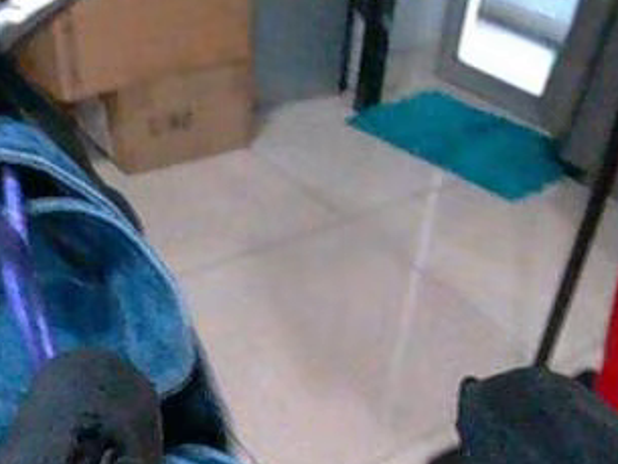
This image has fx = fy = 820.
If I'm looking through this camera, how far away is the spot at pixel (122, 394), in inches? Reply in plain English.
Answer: The distance from the camera to the spot at pixel (122, 394) is 3in.
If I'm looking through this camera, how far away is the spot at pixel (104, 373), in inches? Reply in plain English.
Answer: The distance from the camera to the spot at pixel (104, 373) is 3in.
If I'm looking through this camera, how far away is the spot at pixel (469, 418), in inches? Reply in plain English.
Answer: The distance from the camera to the spot at pixel (469, 418) is 4in.
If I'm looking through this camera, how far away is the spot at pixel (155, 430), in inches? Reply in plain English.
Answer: The distance from the camera to the spot at pixel (155, 430) is 3in.
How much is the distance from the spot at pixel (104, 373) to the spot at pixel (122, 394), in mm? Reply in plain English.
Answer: The estimated distance from the spot at pixel (122, 394) to the spot at pixel (104, 373) is 4mm.
